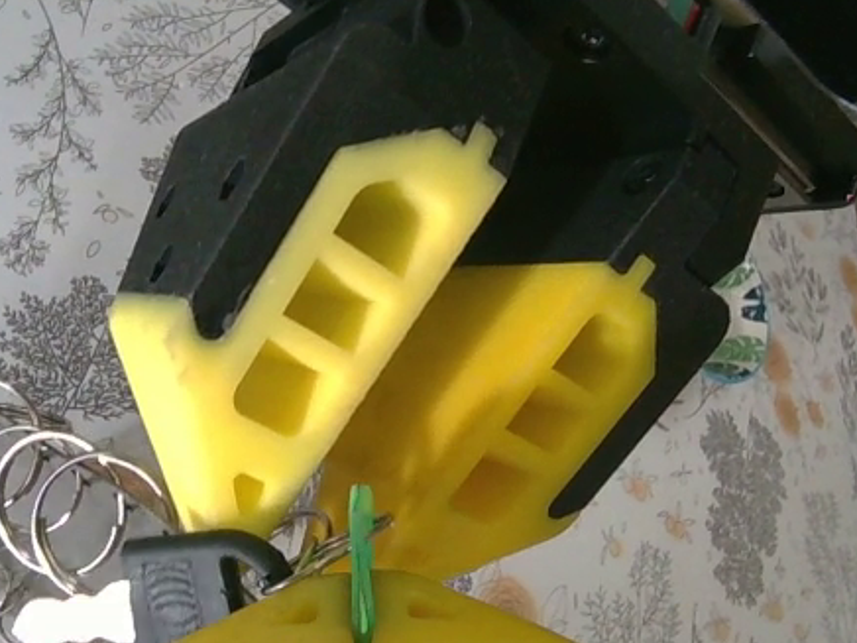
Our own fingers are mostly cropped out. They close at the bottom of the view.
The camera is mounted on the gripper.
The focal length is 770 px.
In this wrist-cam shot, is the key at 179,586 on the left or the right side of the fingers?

Left.

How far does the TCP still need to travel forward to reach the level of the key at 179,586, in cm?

Around 0.6cm.

